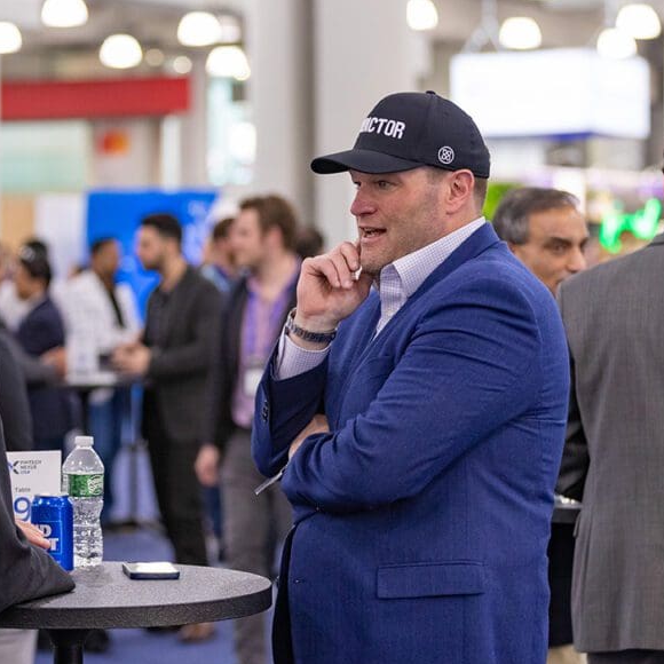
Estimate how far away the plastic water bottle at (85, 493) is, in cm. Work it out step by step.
Endpoints: (83, 435), (83, 568)
Physical span ≈ 24.8 cm
Span in pixels = 568 − 435 = 133 px
Focal length ≈ 1730 px
Depth = focal length × physical span / span in pixels = 1730 × 24.8 / 133 = 322.6 cm
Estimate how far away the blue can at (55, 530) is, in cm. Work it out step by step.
Endpoints: (64, 495), (65, 571)
Physical span ≈ 12.4 cm
Span in pixels = √((65 − 64)² + (571 − 495)²) = 76 px
Depth = focal length × physical span / span in pixels = 1730 × 12.4 / 76 = 282.3 cm
